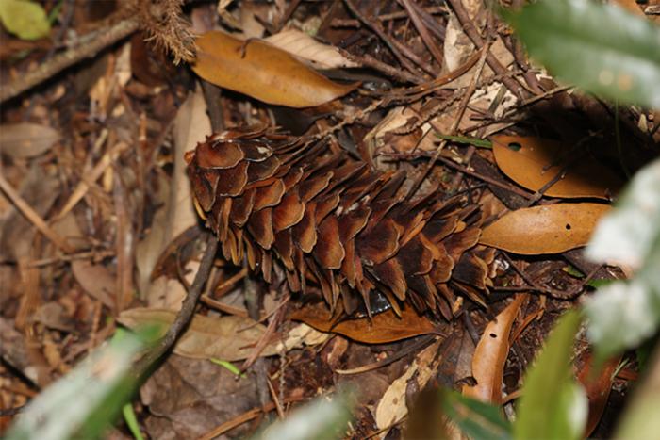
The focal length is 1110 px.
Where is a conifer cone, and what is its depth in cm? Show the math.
Pixel: (336, 222)
Opposite edges: (186, 160), (488, 282)
Apparent size = sqrt((488 - 186)^2 + (282 - 160)^2) = 326 px
True size: about 12.0 cm
Distance from the camera = focal length * true size / apparent size = 1110 * 12.0 / 326 = 40.9 cm
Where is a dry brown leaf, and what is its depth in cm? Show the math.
Pixel: (177, 192)
Opposite edges: (145, 296), (200, 89)
Apparent size = sqrt((200 - 145)^2 + (296 - 89)^2) = 214 px
True size: about 9.7 cm
Distance from the camera = focal length * true size / apparent size = 1110 * 9.7 / 214 = 50.3 cm
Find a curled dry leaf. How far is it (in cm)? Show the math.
Pixel: (262, 73)
Opposite edges: (198, 50), (345, 93)
Apparent size = sqrt((345 - 198)^2 + (93 - 50)^2) = 153 px
True size: about 6.4 cm
Distance from the camera = focal length * true size / apparent size = 1110 * 6.4 / 153 = 46.4 cm
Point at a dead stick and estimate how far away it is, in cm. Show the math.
Pixel: (184, 310)
Opposite edges: (140, 374), (216, 238)
Apparent size = sqrt((216 - 140)^2 + (374 - 238)^2) = 156 px
True size: about 6.3 cm
Distance from the camera = focal length * true size / apparent size = 1110 * 6.3 / 156 = 44.8 cm
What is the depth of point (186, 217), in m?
0.494
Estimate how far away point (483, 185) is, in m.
0.432
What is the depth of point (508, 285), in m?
0.421
